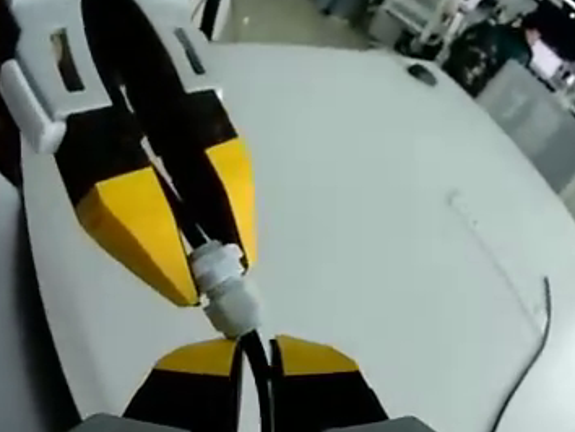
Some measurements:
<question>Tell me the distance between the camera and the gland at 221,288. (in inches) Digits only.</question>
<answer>4.3</answer>
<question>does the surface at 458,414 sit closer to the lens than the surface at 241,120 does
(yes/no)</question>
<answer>yes</answer>
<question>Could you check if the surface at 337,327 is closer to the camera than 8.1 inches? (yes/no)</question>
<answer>no</answer>
